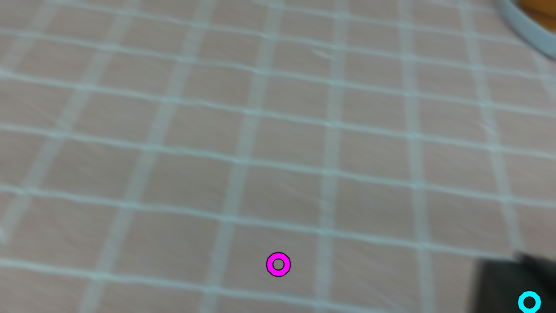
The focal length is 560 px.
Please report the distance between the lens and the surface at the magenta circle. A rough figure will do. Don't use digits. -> Two hundred sixty-four millimetres
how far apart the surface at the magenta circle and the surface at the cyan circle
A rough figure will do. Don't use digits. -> One hundred seventy-six millimetres
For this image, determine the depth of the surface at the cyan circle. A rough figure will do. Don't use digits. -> Ninety-six millimetres
